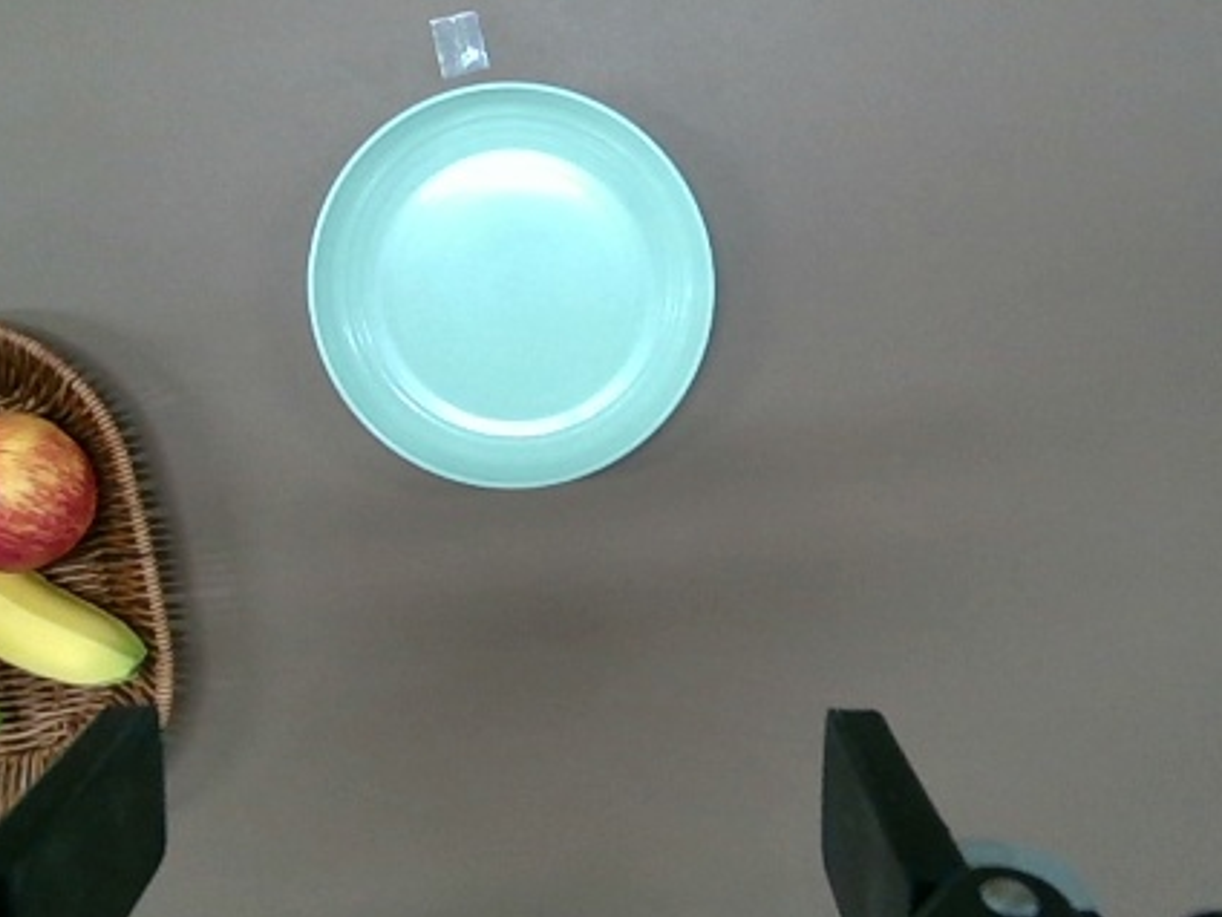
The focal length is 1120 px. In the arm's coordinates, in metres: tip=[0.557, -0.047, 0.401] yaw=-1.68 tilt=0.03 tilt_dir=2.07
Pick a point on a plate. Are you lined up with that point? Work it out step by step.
Plate: pixel (511, 255)
Going straight down, the gripper lands at: (569, 348)
Gap right in the picture ≈ -0.028 m
Gap up in the picture ≈ 0.047 m
Picture right, in the arm's axes = (cos(yaw), sin(yaw)) = (cos(-1.68), sin(-1.68)) = (-0.109, -0.994)
Picture up, in the arm's axes = (-sin(yaw), cos(yaw)) = (0.994, -0.109)
Move = gap right · picture right + gap up · picture up = -0.028 · (-0.109, -0.994) + 0.047 · (0.994, -0.109) = (0.050, 0.023) m
Target = tip + move = (0.557, -0.047) + (0.050, 0.023) = (0.607, -0.024) m
Length of the move = √(0.050² + 0.023²) = 0.055 m
Lined up (within 0.02 m)? 0.055 ≥ 0.02, so no
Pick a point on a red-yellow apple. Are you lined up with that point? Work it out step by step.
Red-yellow apple: pixel (4, 500)
Going straight down, the gripper lands at: (569, 348)
Gap right in the picture ≈ -0.257 m
Gap up in the picture ≈ -0.055 m
Picture right, in the arm's axes = (cos(yaw), sin(yaw)) = (cos(-1.68), sin(-1.68)) = (-0.109, -0.994)
Picture up, in the arm's axes = (-sin(yaw), cos(yaw)) = (0.994, -0.109)
Move = gap right · picture right + gap up · picture up = -0.257 · (-0.109, -0.994) + (-0.055) · (0.994, -0.109) = (-0.027, 0.261) m
Target = tip + move = (0.557, -0.047) + (-0.027, 0.261) = (0.530, 0.214) m
Length of the move = √((-0.027)² + 0.261²) = 0.262 m
Lined up (within 0.02 m)? 0.262 ≥ 0.02, so no
